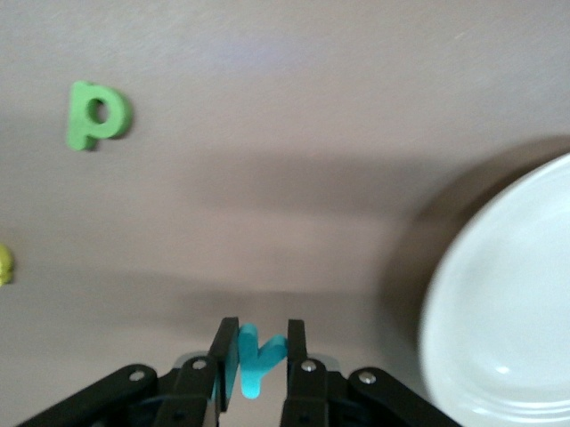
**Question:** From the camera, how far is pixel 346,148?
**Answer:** Approx. 17.6 centimetres

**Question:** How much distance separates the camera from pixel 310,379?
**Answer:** Approx. 11.0 centimetres

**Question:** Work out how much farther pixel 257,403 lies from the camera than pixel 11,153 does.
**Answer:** Approx. 5.1 centimetres

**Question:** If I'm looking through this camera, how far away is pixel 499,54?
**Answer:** Approx. 16.4 centimetres

